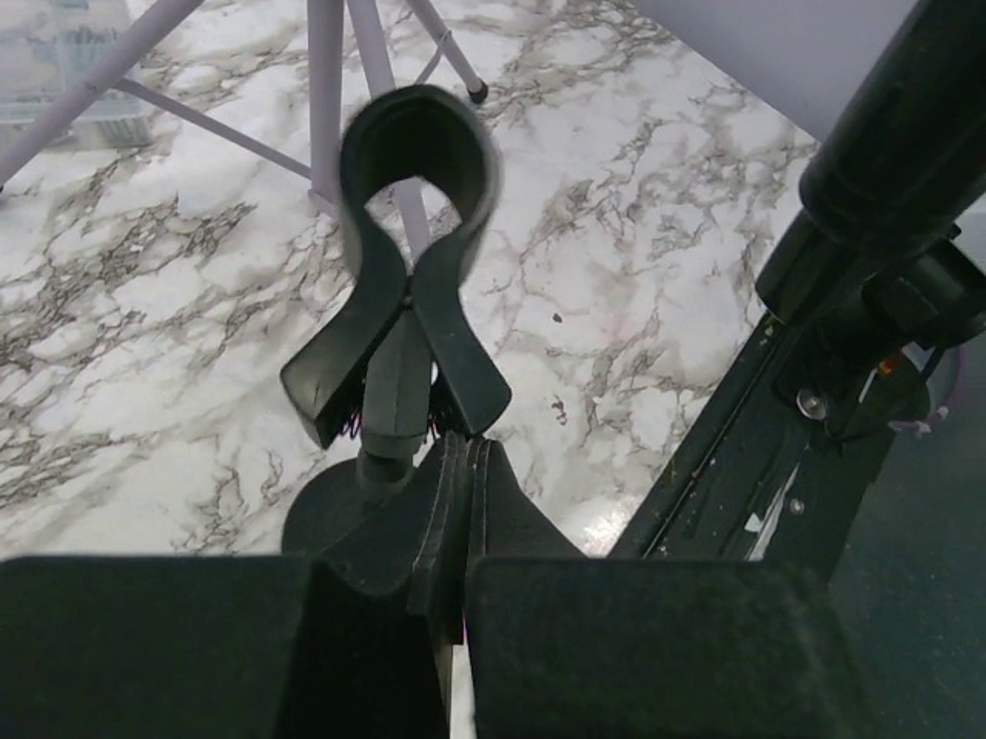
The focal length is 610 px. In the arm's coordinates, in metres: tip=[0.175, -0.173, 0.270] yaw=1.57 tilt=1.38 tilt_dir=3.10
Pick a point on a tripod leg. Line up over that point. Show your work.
Tripod leg: pixel (103, 80)
Where the gripper would land: (470, 453)
Error right in the picture ≈ -0.192 m
Error up in the picture ≈ 0.254 m
Picture right, in the arm's axes = (cos(yaw), sin(yaw)) = (cos(1.57), sin(1.57)) = (0.001, 1.000)
Picture up, in the arm's axes = (-sin(yaw), cos(yaw)) = (-1.000, 0.001)
Move = error right * picture right + error up * picture up = -0.192 * (0.001, 1.000) + 0.254 * (-1.000, 0.001) = (-0.254, -0.192) m
Goal = tip + move = (0.175, -0.173) + (-0.254, -0.192) = (-0.079, -0.365) m
Distance to move = sqrt((-0.254)^2 + (-0.192)^2) = 0.318 m
Lined up before the move (within 0.02 m)? 0.318 >= 0.02, so no
